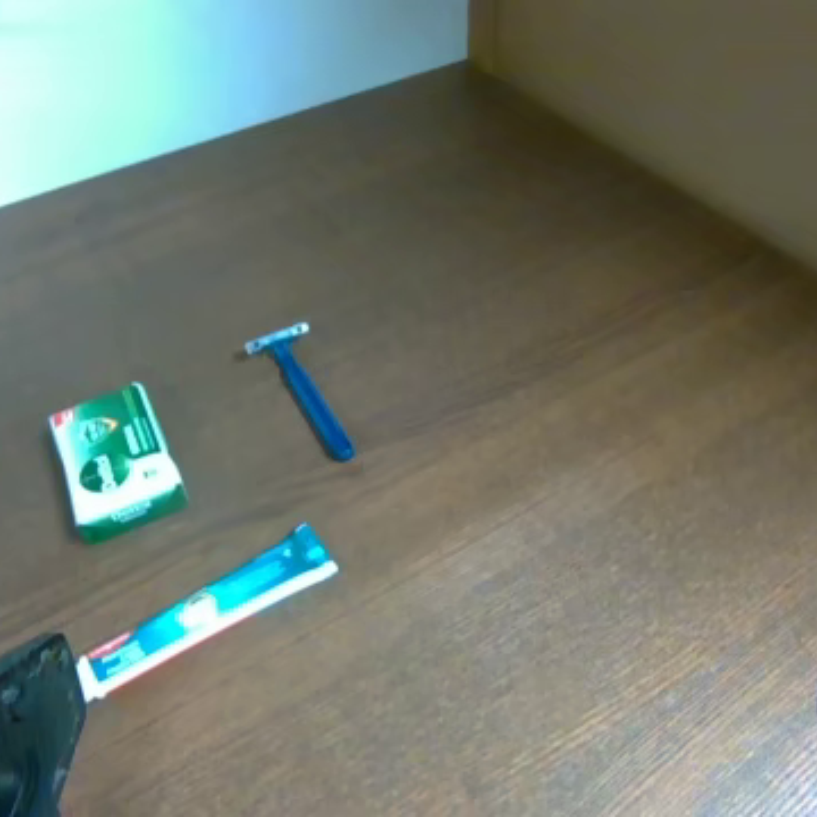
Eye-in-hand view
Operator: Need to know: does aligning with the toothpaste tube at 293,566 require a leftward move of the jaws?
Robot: yep
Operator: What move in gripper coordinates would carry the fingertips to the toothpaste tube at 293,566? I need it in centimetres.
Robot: left: 7.3 centimeters, down: 16.4 centimeters, forward: 24.3 centimeters
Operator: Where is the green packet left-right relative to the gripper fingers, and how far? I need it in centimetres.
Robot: left: 17.0 centimeters
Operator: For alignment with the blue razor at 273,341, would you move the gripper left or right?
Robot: left
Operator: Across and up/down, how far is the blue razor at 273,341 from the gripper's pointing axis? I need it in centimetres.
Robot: left: 11.0 centimeters, down: 9.6 centimeters
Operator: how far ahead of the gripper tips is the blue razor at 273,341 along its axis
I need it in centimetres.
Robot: about 39.9 centimeters
